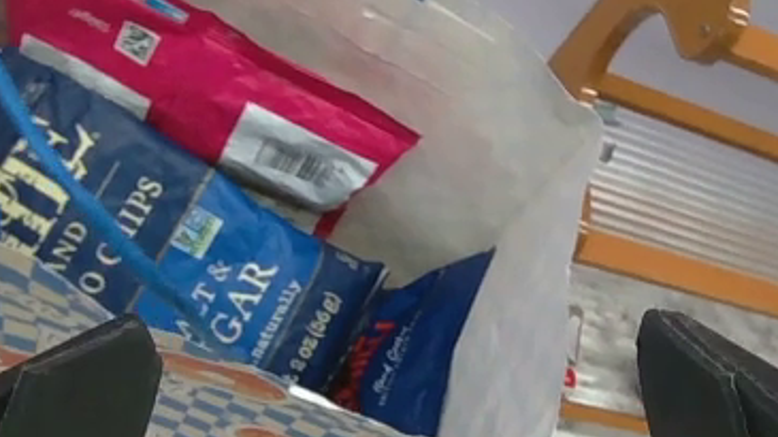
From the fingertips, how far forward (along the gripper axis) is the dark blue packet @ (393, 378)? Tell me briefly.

About 11.8 centimetres.

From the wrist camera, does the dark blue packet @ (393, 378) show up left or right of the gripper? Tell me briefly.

My answer: left.

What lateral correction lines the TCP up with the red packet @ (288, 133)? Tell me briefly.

Should be 5.7 centimetres to the left.

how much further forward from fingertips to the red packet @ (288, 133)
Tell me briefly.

Roughly 19.3 centimetres ahead of the tips.

